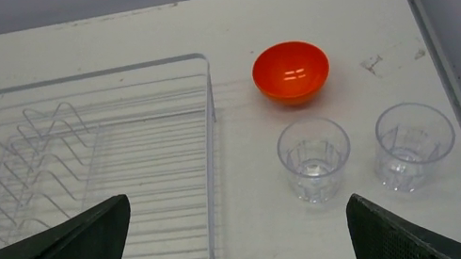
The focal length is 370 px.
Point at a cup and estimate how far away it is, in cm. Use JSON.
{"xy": [312, 146], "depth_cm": 48.9}
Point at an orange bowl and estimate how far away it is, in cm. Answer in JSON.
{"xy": [290, 72], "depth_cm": 58.1}
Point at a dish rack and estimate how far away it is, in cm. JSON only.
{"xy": [52, 148], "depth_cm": 62.4}
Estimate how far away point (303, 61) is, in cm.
57.3
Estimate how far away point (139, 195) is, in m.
0.54
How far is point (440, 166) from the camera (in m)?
0.48
